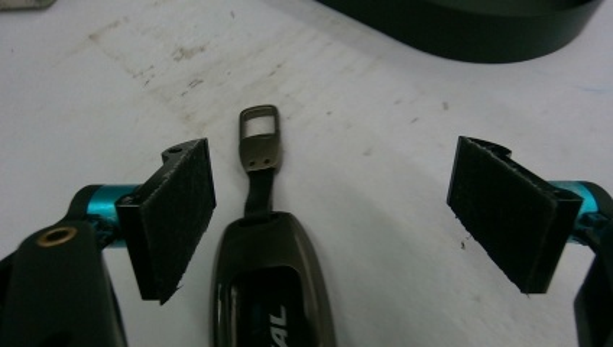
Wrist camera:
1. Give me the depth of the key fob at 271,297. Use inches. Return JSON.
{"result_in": 3.7}
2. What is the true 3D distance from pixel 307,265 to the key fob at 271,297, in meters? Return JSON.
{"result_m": 0.014}
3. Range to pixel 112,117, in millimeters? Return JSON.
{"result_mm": 173}
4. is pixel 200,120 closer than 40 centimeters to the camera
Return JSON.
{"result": true}
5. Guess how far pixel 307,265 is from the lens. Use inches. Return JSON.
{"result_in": 3.8}
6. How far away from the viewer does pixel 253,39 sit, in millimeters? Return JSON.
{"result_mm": 203}
